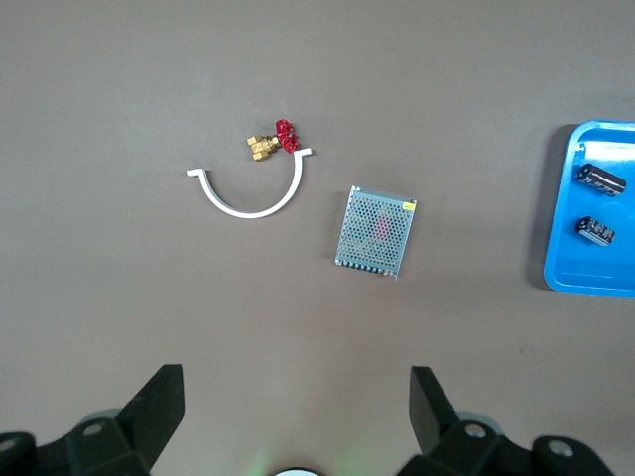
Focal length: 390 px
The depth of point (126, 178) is 630 mm.
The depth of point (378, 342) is 663 mm.
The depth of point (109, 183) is 633 mm.
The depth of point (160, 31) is 588 mm.
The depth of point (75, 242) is 653 mm.
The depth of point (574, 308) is 640 mm.
